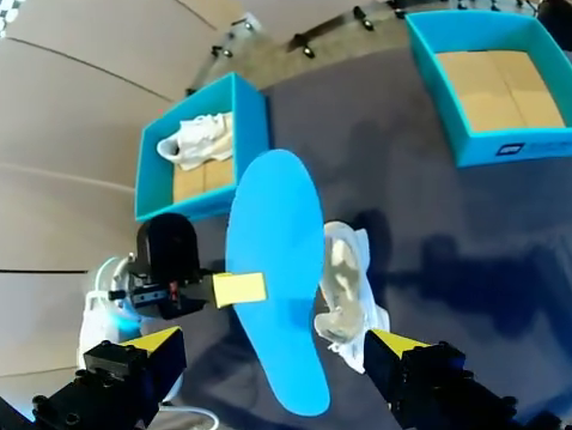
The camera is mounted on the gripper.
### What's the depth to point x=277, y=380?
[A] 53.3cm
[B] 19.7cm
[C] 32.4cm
[B]

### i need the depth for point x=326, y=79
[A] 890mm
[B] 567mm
[B]

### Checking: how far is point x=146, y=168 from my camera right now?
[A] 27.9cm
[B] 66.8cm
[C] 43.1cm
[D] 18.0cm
[B]

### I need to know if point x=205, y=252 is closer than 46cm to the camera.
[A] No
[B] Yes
[A]

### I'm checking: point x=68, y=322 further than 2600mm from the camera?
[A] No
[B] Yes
[A]

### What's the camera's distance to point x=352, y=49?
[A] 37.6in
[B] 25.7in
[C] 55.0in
[C]

